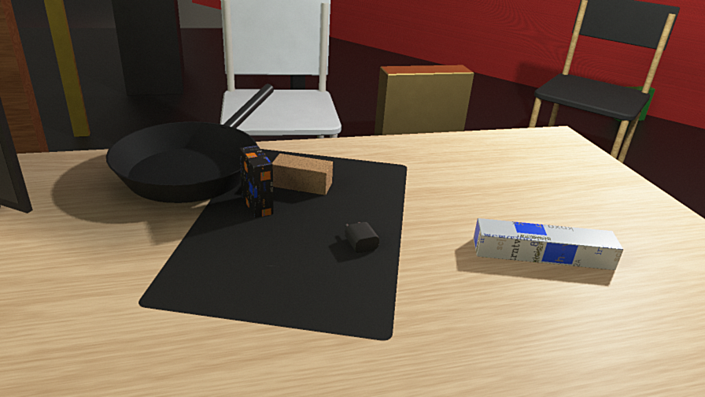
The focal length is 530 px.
Relative to the camera, the point at column 308, row 68 sits at a depth of 221.6 centimetres.
Looking through the camera, the pan located at column 184, row 157 is about 94.8 centimetres away.
From where the picture was taken, the box located at column 256, row 180 is about 76.9 centimetres away.
The camera is separated from the charger located at column 362, row 237 by 73.0 centimetres.
In this image, the depth of the point at column 474, row 248 is roughly 76.7 centimetres.
The point at column 474, row 248 and the box located at column 256, row 180 sit about 32.8 centimetres from each other.
The scene depth at the point at column 564, row 333 is 62.8 centimetres.
Checking the point at column 171, row 154 against the point at column 308, row 330, the farther from the camera turns out to be the point at column 171, row 154.
